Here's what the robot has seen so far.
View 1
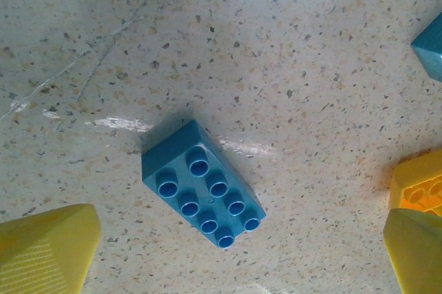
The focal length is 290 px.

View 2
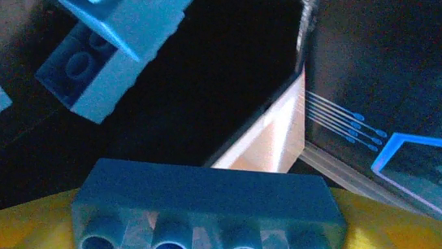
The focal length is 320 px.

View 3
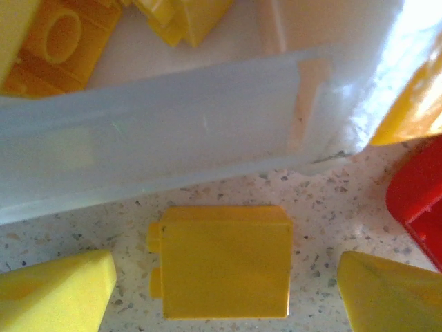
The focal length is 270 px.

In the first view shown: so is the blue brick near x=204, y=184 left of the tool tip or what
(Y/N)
Y.
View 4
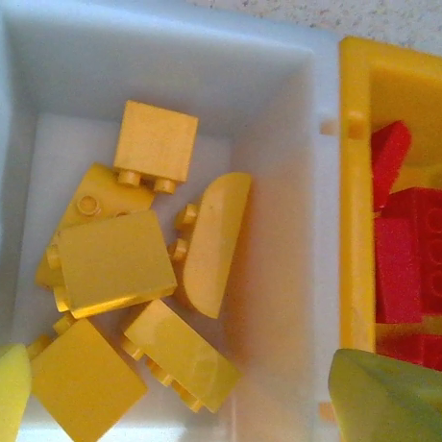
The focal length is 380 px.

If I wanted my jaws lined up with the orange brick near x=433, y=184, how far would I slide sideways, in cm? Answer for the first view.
Roughly 12 cm right.
